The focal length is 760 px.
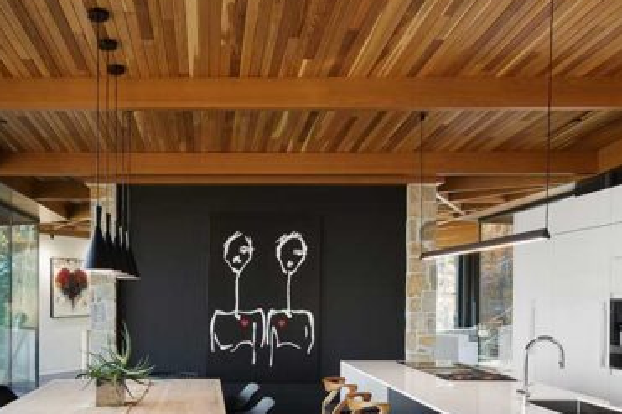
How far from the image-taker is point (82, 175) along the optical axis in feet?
24.8

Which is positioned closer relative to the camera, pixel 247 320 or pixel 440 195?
pixel 247 320

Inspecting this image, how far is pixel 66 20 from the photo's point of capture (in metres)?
3.82

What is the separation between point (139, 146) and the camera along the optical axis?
697 cm

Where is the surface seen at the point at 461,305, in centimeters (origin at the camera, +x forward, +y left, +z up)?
(1296, -251, -168)

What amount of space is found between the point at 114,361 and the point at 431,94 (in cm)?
266

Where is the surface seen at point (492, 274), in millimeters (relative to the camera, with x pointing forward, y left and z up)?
(12314, -2850, -1080)

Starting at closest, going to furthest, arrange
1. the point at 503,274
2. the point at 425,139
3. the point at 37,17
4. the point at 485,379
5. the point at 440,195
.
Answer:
1. the point at 37,17
2. the point at 485,379
3. the point at 425,139
4. the point at 440,195
5. the point at 503,274

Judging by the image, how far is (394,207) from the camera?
8501mm

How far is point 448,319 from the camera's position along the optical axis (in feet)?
44.3

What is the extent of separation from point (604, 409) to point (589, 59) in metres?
2.03

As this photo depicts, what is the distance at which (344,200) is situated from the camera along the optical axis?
8.45 meters

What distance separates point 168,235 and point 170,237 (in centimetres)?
3

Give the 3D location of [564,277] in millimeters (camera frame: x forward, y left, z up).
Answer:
(7030, -2260, -643)

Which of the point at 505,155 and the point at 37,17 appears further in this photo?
the point at 505,155

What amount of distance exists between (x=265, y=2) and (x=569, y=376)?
15.4 feet

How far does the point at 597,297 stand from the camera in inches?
254

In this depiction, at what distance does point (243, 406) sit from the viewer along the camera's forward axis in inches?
235

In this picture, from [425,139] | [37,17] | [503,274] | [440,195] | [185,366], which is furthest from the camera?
[503,274]

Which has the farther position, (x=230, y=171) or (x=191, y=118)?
(x=230, y=171)

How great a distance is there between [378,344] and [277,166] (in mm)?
2389

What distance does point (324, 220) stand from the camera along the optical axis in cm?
841

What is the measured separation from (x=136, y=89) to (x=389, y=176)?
364cm
